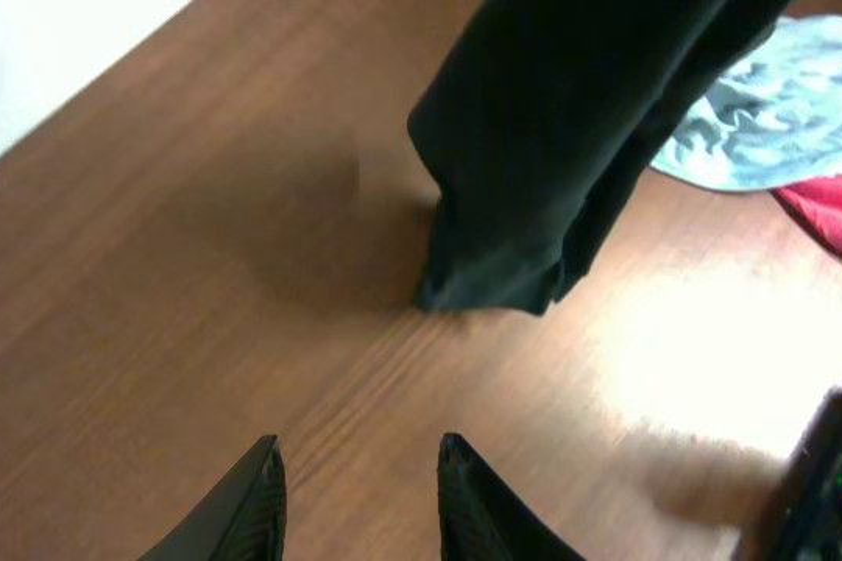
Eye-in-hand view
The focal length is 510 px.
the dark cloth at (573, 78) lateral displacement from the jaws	Right: 98 mm.
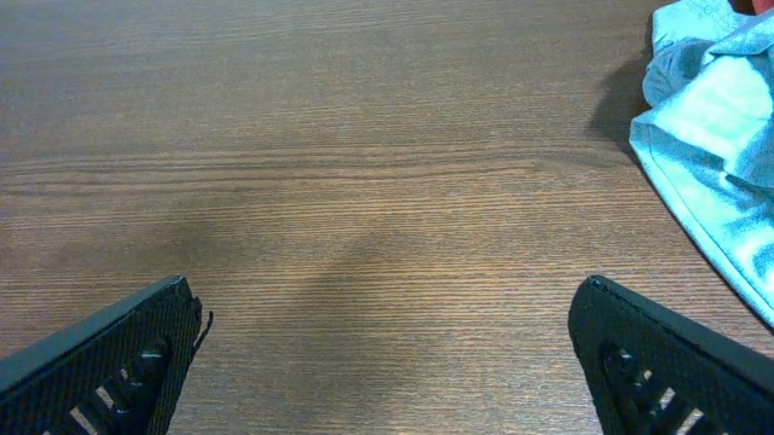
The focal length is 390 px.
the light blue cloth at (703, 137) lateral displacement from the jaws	Right: 183 mm.
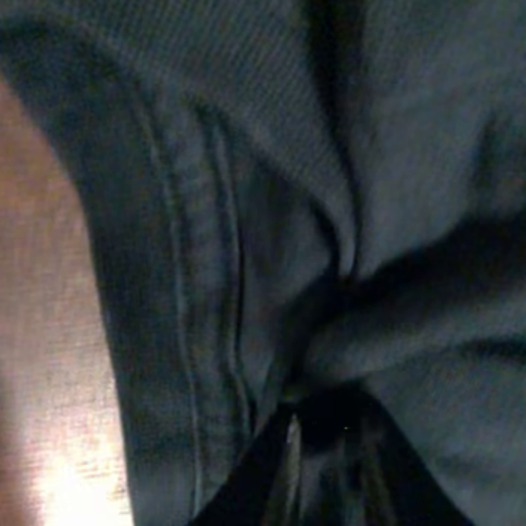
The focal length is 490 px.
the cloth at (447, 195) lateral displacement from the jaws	Right: 23 mm.
